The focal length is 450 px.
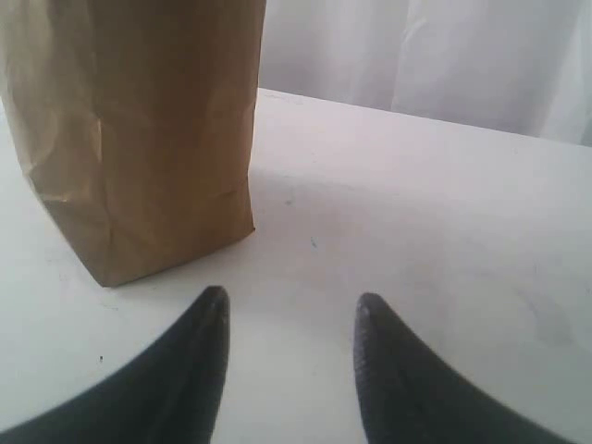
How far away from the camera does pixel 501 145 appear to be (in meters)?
0.628

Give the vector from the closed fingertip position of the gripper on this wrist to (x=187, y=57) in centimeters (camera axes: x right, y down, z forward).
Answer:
(-6.4, -11.9, 15.7)

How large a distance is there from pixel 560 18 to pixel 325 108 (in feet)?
1.176

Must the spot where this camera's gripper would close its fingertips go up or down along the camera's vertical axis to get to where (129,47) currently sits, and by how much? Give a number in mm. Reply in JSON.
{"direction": "up", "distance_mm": 119}

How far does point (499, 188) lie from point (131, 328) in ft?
1.376

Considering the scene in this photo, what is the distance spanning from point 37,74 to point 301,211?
256mm

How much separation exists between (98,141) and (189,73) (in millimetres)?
73

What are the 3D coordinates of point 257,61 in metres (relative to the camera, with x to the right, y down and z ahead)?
(-0.027, -0.103, 0.335)

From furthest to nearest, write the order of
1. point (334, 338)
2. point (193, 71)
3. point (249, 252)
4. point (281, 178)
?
point (281, 178)
point (249, 252)
point (334, 338)
point (193, 71)

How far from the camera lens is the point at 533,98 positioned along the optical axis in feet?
2.378

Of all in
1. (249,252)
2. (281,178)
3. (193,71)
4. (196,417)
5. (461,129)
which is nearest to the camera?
(196,417)

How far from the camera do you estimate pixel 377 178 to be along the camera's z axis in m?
0.529

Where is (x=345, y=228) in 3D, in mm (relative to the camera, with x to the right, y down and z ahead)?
(50, 25, 443)

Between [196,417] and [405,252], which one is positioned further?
[405,252]

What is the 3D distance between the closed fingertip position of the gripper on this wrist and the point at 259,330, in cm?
22.1

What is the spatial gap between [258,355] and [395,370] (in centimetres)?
24.5

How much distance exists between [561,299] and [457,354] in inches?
4.83

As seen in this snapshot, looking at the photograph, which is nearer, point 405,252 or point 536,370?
point 536,370

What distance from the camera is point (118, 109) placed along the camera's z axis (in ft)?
0.918

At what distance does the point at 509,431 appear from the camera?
6.4 centimetres

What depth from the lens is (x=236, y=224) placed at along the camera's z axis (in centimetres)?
39.8

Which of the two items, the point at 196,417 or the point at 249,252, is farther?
the point at 249,252

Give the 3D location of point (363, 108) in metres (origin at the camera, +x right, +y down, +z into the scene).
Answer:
(0.105, -0.143, 0.702)

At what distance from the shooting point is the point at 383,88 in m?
0.771

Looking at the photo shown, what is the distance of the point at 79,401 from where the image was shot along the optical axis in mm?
68

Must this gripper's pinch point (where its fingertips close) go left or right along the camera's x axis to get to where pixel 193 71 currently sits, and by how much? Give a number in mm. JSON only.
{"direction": "left", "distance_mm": 62}

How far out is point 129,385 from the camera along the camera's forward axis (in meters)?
0.073
